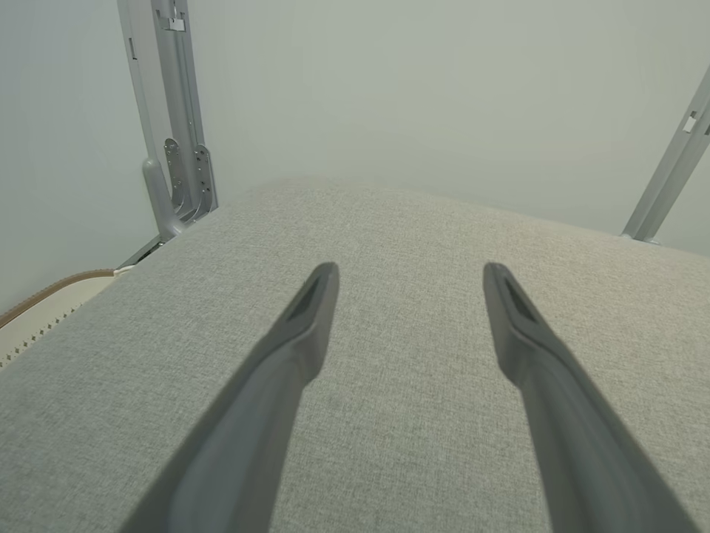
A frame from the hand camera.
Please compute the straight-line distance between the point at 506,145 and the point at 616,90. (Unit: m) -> Around 0.208 m, point to point.
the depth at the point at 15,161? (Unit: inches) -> It's 20.2 in away.
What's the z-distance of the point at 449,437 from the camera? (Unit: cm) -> It's roughly 20.2 cm from the lens.
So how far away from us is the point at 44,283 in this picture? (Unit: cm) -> 59.6 cm.
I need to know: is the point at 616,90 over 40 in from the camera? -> no
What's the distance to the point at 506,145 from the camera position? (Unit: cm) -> 68.1 cm, roughly.
